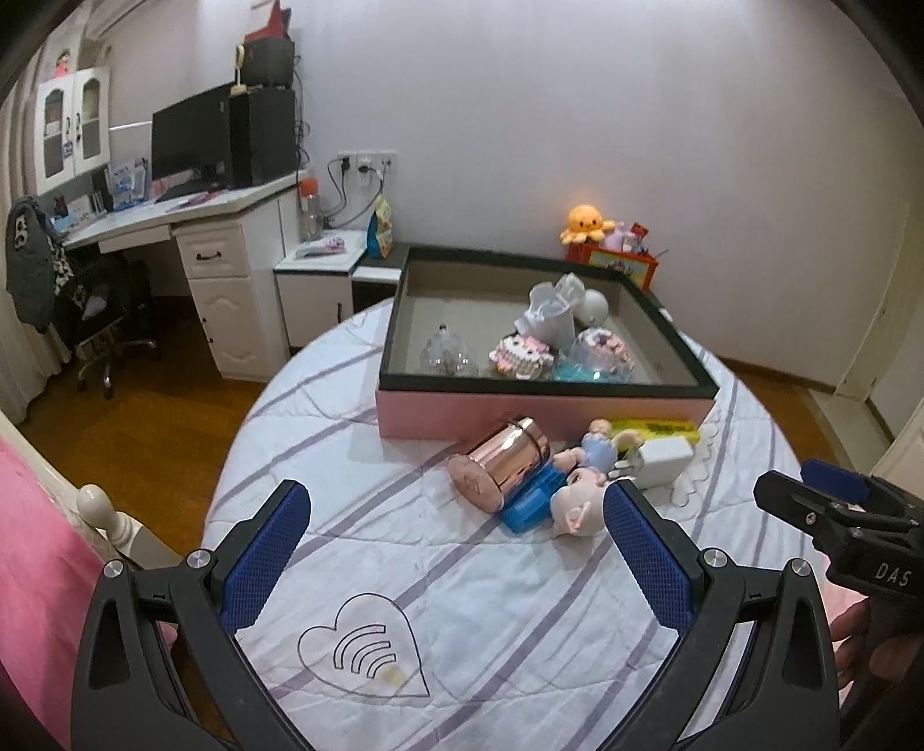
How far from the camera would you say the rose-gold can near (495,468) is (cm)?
19.8 centimeters
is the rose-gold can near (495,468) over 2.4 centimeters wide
yep
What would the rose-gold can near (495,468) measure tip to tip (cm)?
6.4 centimeters
